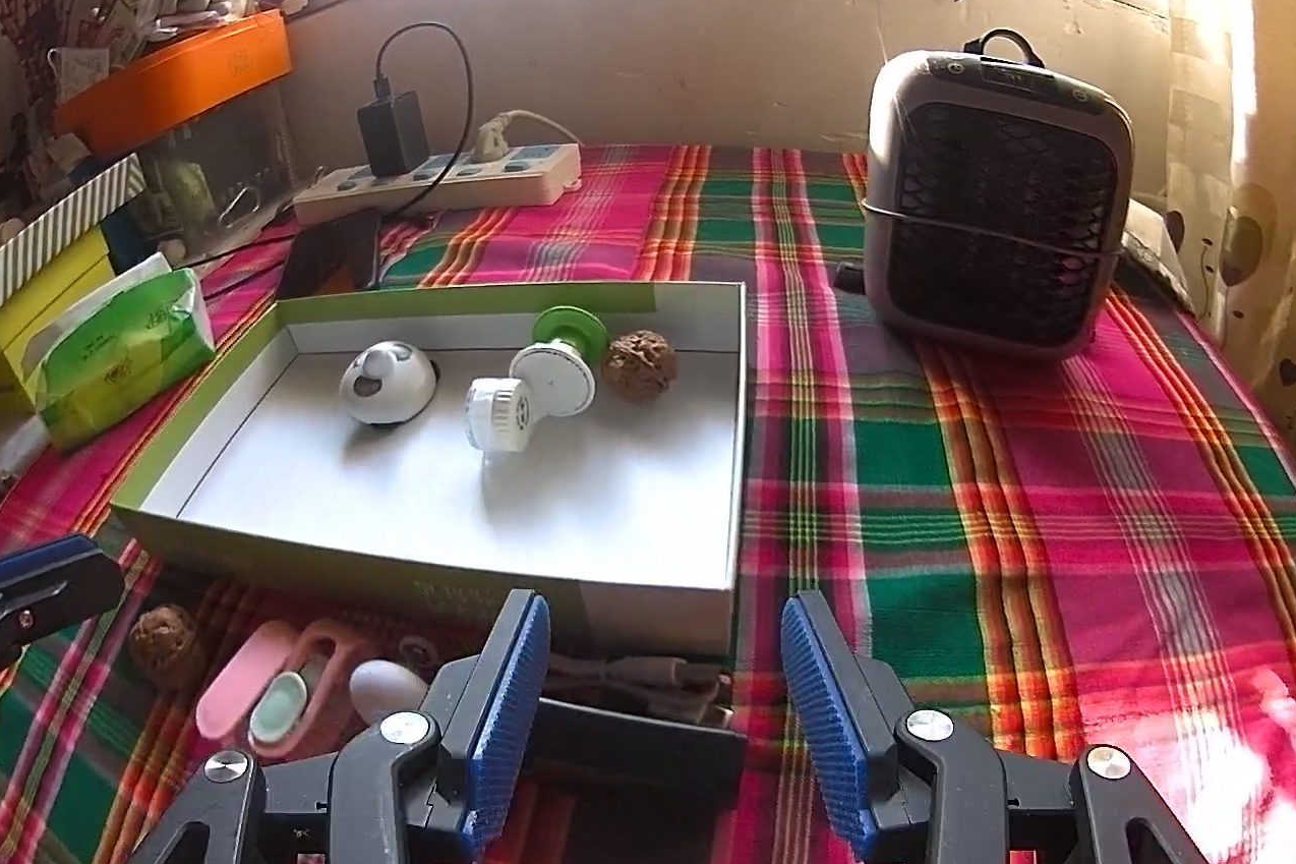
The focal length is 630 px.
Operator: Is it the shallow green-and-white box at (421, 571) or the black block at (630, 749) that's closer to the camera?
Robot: black block
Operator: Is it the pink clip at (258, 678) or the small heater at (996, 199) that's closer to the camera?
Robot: pink clip
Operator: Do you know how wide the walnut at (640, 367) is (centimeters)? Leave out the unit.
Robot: 2.8
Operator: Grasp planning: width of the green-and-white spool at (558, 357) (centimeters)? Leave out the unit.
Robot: 3.0
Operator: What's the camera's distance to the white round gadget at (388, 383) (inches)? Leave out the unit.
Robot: 9.7
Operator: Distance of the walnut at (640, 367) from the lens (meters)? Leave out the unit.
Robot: 0.235
